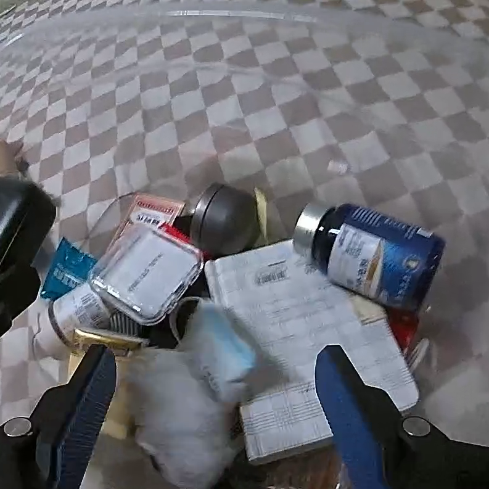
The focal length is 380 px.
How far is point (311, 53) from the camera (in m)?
0.401
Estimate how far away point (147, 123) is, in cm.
42.5
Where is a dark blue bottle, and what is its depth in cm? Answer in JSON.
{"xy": [386, 259], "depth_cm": 19.5}
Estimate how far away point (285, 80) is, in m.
0.392
